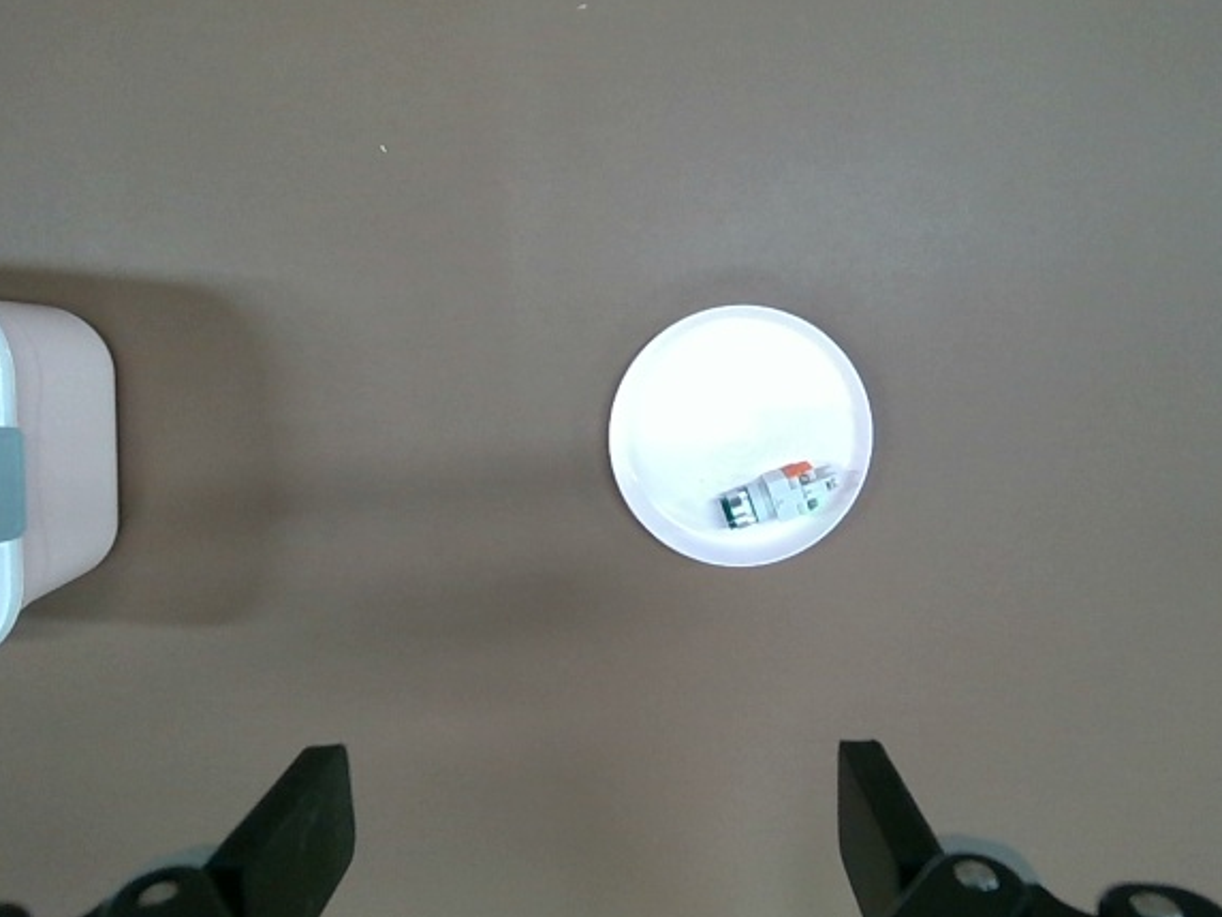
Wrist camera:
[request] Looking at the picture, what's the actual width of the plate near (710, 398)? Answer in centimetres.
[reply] 18.7 cm or so.
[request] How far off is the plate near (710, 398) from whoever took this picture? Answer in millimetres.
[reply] I'd estimate 592 mm.
